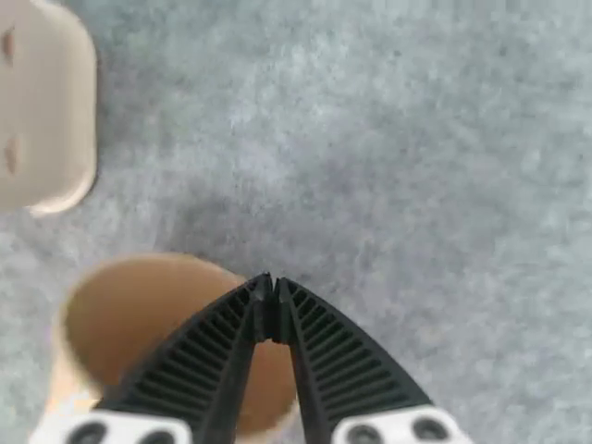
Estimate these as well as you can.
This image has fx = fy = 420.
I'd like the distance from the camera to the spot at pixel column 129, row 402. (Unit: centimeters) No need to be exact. 8 cm.
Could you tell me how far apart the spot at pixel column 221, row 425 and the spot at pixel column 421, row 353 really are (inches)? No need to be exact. 5 in.
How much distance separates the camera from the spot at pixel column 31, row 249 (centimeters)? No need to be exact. 16 cm.
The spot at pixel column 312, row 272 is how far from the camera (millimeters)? 168 mm.
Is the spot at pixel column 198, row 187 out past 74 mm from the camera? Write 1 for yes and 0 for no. 1
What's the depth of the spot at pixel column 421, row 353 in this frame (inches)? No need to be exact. 7 in.
